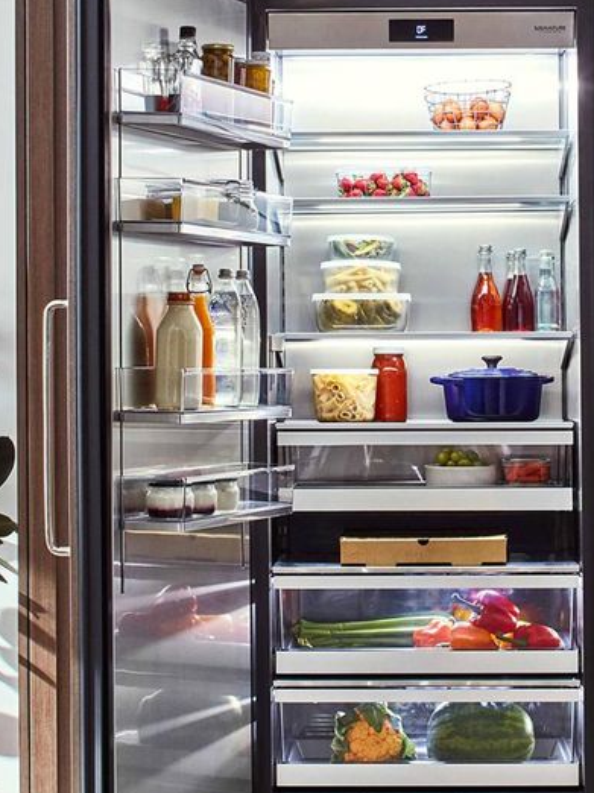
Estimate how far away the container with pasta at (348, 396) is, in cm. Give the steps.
Endpoints: (312, 396), (376, 396)
Physical size ≈ 15.4 cm
Apparent size = 376 - 312 = 64 px
Focal length ≈ 1380 px
Distance = focal length * physical size / apparent size = 1380 * 15.4 / 64 = 332.1 cm
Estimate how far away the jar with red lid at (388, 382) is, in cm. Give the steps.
Endpoints: (389, 350), (392, 423)
Physical size ≈ 17.8 cm
Apparent size = sqrt((392 - 389)^2 + (423 - 350)^2) = 73 px
Distance = focal length * physical size / apparent size = 1380 * 17.8 / 73 = 336.5 cm
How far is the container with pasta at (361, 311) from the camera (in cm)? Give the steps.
Endpoints: (315, 312), (409, 311)
Physical size ≈ 22.5 cm
Apparent size = sqrt((409 - 315)^2 + (312 - 311)^2) = 94 px
Distance = focal length * physical size / apparent size = 1380 * 22.5 / 94 = 330.3 cm
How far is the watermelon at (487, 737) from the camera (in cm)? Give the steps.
Endpoints: (427, 733), (535, 733)
Physical size ≈ 25.1 cm
Apparent size = 535 - 427 = 108 px
Distance = focal length * physical size / apparent size = 1380 * 25.1 / 108 = 320.7 cm
